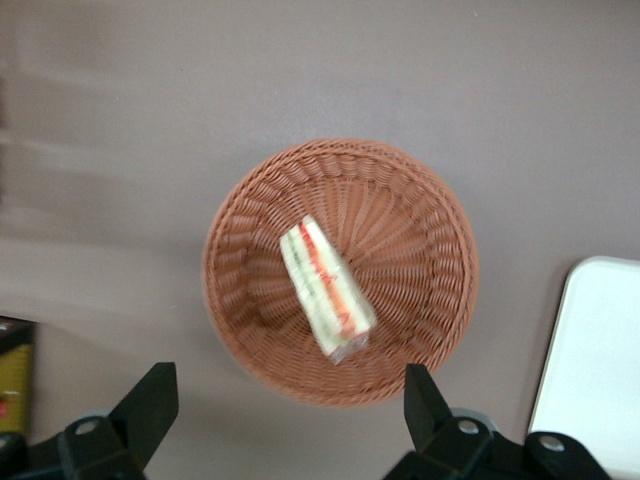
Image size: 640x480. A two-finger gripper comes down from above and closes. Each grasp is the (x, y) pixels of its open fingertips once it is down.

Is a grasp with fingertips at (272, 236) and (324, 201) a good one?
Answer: No

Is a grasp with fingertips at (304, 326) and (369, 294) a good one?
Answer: Yes

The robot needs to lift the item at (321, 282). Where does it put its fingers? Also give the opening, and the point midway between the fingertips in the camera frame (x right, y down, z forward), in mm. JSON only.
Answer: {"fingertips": [[302, 326], [362, 283]], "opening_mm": 72, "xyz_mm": [9, 58, 376]}

